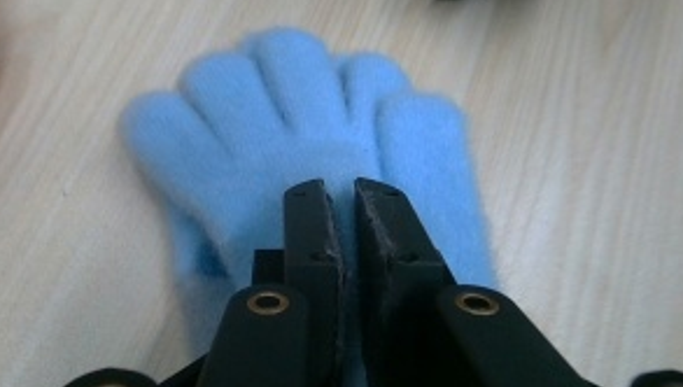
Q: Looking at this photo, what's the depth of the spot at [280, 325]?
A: 6 centimetres.
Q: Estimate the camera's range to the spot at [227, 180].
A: 10 centimetres.
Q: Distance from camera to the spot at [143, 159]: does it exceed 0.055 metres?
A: Yes.
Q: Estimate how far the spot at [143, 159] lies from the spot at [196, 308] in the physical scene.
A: 4 centimetres.
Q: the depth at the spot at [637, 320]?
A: 15 centimetres.
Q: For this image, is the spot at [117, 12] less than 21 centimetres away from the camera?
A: Yes.
